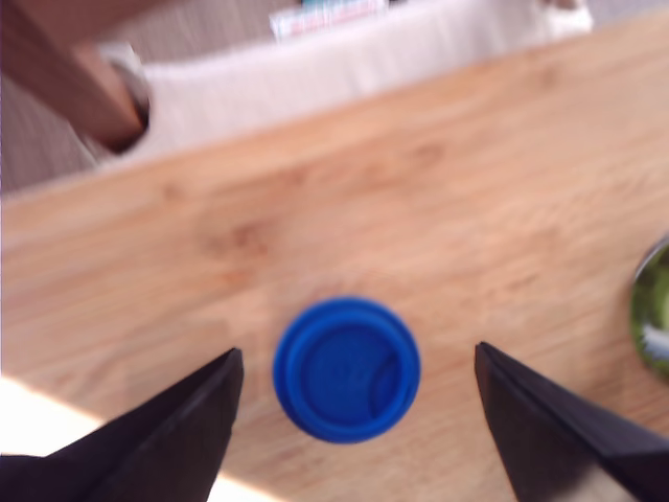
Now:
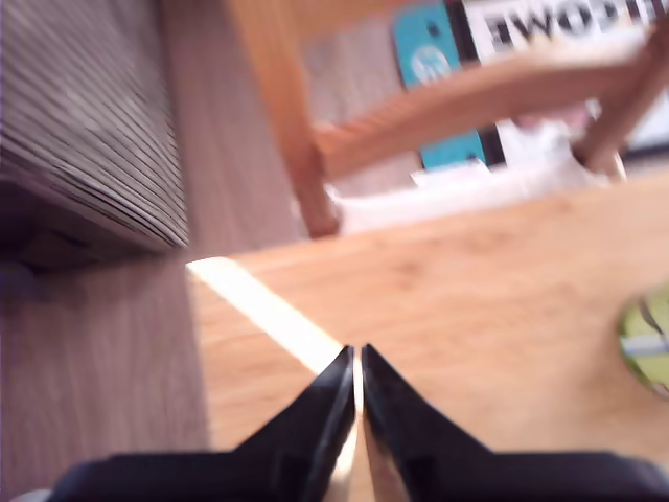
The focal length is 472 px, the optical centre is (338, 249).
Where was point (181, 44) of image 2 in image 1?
out of view
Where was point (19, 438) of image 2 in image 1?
out of view
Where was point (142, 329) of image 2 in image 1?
out of view
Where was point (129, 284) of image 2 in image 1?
out of view
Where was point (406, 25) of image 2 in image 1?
out of view
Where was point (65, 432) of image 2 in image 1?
out of view
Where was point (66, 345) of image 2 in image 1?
out of view
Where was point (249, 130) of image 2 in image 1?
out of view
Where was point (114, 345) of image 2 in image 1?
out of view
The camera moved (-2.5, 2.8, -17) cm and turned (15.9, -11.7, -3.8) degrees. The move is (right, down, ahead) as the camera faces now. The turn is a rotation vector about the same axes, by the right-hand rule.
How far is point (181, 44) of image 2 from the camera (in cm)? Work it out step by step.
Same point in image 1: out of view, so can't triangulate
Depth ≈ 122.5 cm
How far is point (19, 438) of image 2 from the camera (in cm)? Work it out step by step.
Same point in image 1: out of view, so can't triangulate
Depth ≈ 103.7 cm
